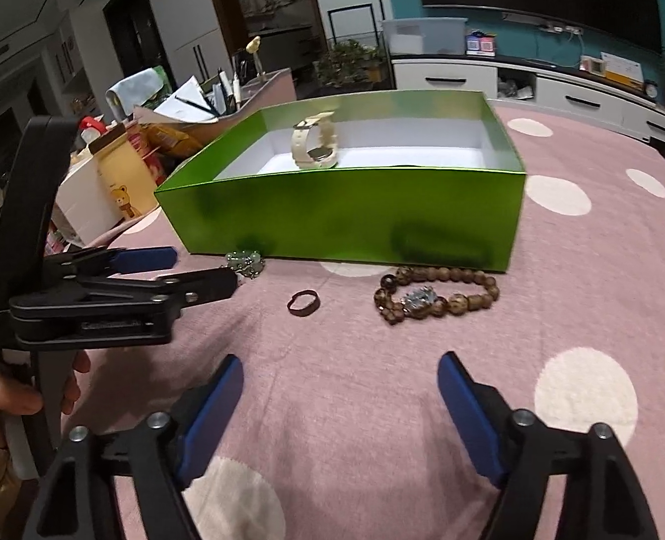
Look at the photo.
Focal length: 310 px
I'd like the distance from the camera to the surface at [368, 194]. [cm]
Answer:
17.1 centimeters
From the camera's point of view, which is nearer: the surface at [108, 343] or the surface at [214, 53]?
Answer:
the surface at [108, 343]
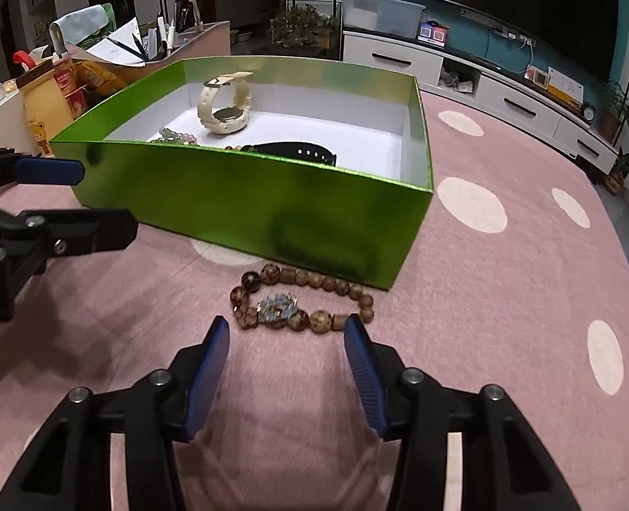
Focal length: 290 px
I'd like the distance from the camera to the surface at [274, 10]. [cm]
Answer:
267.6 centimeters
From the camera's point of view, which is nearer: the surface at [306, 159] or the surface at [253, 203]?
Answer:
the surface at [253, 203]
